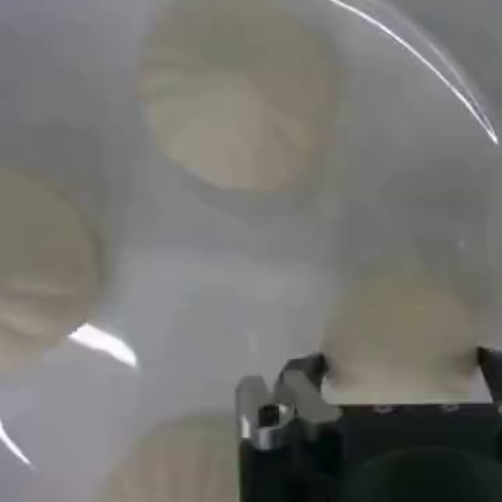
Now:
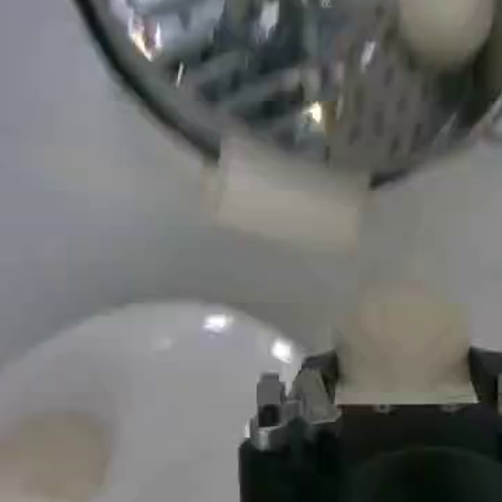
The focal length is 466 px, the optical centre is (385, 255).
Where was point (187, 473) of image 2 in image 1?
[276, 282]
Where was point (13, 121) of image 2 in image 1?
out of view
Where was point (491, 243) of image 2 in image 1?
out of view
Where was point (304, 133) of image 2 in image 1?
out of view
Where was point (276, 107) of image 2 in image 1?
out of view
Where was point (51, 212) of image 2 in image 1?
out of view
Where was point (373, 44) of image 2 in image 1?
out of view
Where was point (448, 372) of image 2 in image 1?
moved
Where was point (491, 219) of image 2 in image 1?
out of view
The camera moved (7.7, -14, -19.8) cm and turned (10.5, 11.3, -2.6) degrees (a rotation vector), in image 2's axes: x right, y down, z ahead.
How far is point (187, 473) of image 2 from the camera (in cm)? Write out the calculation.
Match in image 1: (276, 282)
Lens distortion: small
Without the rotation = (276, 282) rotated by (-10.5, -11.3, 2.6) degrees = (165, 367)
Shift in y = 367 - 473 = -106 px
Pixels from centre = 367 - 255 = 112 px
Depth = (focal length × move down - pixels from centre × move ahead) / shift = (466 × (-14) - 112 × (-19.8)) / (-106) = (-6524 - (-2217.6)) / (-106) = -4306.4 / (-106) = 40.6 cm
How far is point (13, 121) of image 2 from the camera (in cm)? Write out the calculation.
Match in image 1: out of view, so can't triangulate
Depth by eye ≈ 36.6 cm
